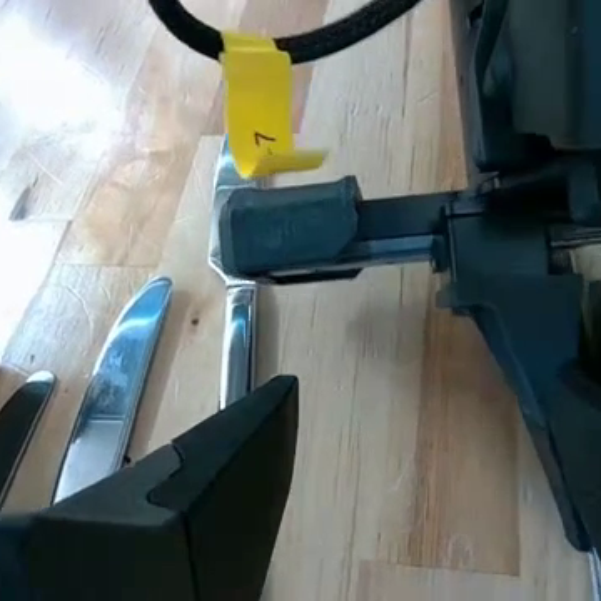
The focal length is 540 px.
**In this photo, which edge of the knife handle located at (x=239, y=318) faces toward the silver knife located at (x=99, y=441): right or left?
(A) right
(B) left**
(B) left

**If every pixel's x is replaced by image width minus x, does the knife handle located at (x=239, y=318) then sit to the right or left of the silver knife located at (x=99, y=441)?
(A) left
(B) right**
(A) left

